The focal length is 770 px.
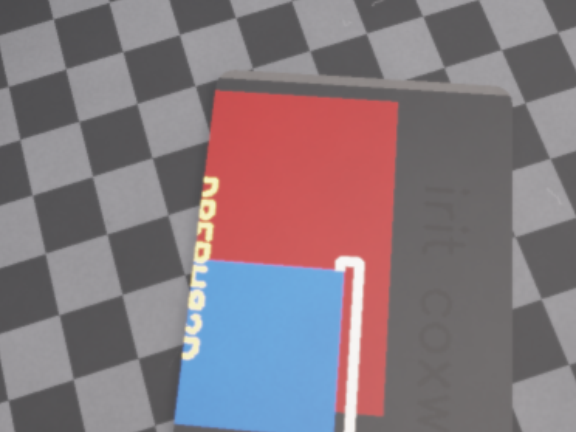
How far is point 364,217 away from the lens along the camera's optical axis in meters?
0.14

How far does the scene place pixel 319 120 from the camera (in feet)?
0.46

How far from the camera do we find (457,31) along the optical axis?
0.472 ft

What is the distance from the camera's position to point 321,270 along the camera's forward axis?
133 millimetres

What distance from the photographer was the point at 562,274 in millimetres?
132

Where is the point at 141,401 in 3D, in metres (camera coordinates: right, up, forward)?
(-0.024, -0.031, 0.129)

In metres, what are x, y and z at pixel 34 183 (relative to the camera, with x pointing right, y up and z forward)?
(-0.046, 0.006, 0.140)

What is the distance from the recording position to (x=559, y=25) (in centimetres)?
14.3

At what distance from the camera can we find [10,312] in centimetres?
13.4

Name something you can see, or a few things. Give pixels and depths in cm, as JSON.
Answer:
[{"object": "card", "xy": [349, 321], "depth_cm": 13.0}]

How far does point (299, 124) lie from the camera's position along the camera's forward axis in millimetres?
140
